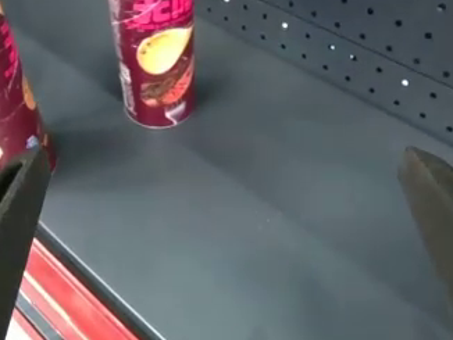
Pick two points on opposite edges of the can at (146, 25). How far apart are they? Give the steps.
True size ≈ 5.6 cm
Edges: (112, 28), (192, 23)
Size in the image = √((192 - 112)² + (28 - 23)²) = 80 px
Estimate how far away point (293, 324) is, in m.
0.288
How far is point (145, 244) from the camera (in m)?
0.325
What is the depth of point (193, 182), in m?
0.359
